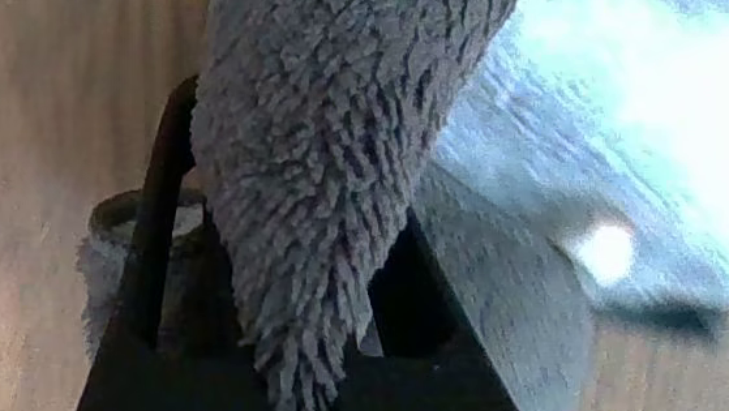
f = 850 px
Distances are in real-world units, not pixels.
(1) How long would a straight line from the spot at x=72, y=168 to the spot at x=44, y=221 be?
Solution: ~1.3 cm
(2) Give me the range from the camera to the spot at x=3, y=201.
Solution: Estimated at 16.3 cm.
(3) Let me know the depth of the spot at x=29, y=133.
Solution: It's 16.0 cm away.
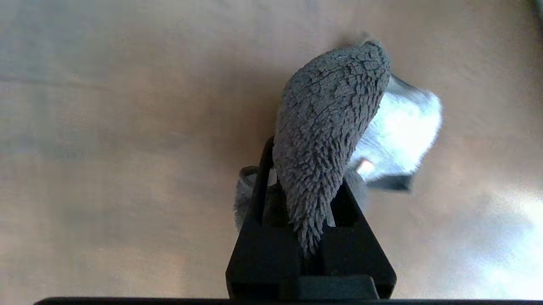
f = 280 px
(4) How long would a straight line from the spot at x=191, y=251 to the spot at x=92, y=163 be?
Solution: ~9.0 cm
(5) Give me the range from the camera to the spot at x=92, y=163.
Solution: Estimated at 15.5 cm.
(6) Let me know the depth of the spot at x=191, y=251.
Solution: It's 20.0 cm away.
